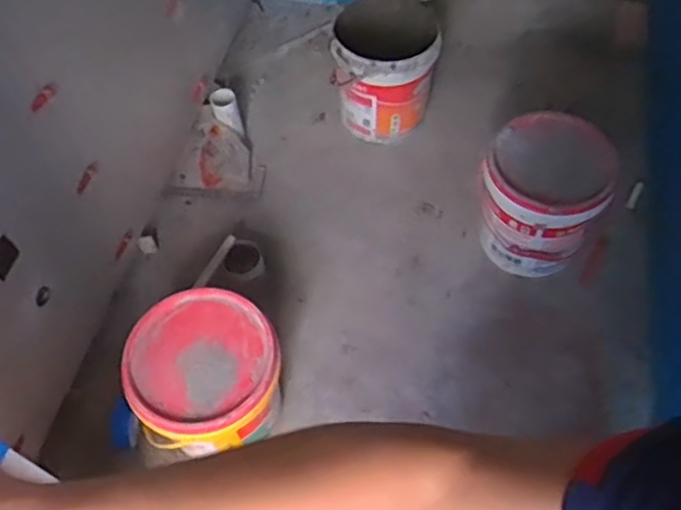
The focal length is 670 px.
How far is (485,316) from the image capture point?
195.4 cm

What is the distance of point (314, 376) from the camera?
175.9 cm

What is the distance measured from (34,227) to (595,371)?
4.510ft

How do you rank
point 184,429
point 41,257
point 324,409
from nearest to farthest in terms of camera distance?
point 184,429, point 41,257, point 324,409

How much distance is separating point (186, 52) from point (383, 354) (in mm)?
1063

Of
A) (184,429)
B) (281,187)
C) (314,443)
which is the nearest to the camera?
(314,443)

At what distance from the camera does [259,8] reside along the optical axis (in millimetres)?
2369

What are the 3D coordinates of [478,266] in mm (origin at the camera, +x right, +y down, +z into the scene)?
(400, 32, 1935)

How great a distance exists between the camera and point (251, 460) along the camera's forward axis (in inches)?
15.68

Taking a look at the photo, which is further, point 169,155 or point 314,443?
point 169,155

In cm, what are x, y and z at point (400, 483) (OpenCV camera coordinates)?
(3.5, 13.3, 39.0)

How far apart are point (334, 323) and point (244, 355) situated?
0.518m

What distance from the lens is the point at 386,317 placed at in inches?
73.12

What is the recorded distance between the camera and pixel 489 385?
5.660 ft

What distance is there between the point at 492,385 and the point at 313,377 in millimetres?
466

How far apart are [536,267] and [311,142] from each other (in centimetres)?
78.9

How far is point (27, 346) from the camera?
4.722 feet

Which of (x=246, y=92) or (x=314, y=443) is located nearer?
(x=314, y=443)

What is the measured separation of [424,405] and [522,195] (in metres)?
0.572

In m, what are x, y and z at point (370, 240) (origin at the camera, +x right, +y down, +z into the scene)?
(0.087, -0.041, 1.966)

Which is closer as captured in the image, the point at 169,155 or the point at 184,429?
the point at 184,429

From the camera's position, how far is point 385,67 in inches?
74.08

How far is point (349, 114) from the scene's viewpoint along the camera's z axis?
2094 mm
